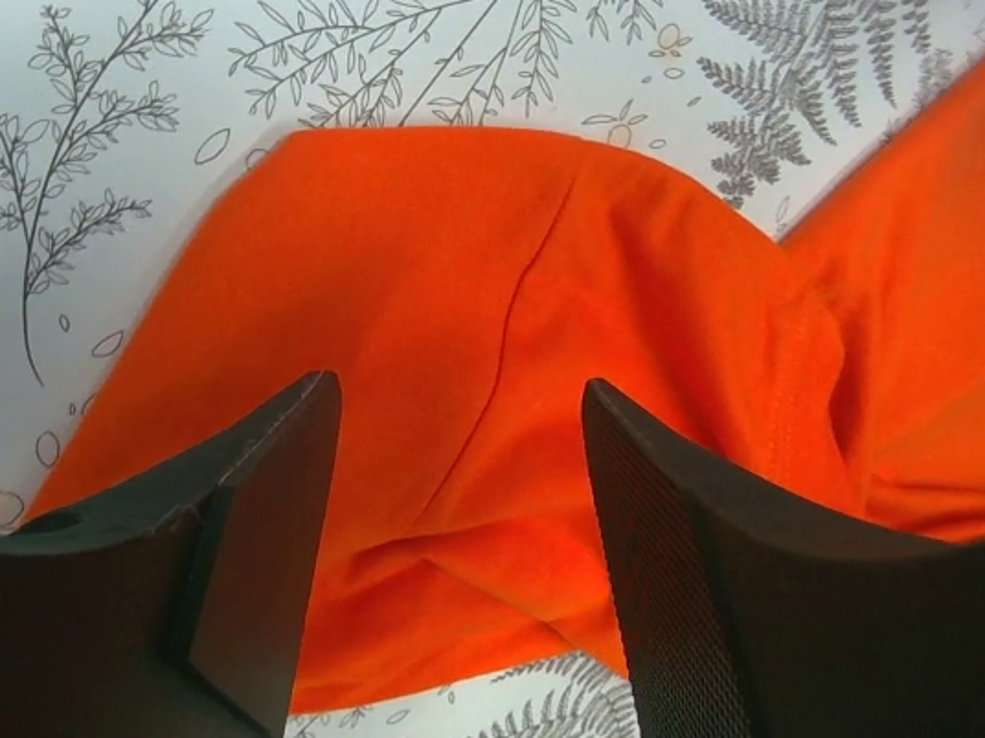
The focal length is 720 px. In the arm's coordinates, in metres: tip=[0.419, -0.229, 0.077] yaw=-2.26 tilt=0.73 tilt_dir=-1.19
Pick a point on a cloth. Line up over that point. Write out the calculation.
Cloth: at (870, 360)
Going straight down, the gripper lands at: (382, 327)
Offset right in the image ≈ 0.184 m
Offset up in the image ≈ -0.031 m
Image right, in the arm's axes = (cos(yaw), sin(yaw)) = (cos(-2.26), sin(-2.26)) = (-0.636, -0.772)
Image up, in the arm's axes = (-sin(yaw), cos(yaw)) = (0.772, -0.636)
Move = offset right * image right + offset up * image up = 0.184 * (-0.636, -0.772) + (-0.031) * (0.772, -0.636) = (-0.141, -0.122) m
New position = tip + move = (0.419, -0.229) + (-0.141, -0.122) = (0.278, -0.351) m
Length of the move = sqrt((-0.141)^2 + (-0.122)^2) = 0.186 m
Lined up to begin with (within 0.02 m)? 0.186 >= 0.02, so no
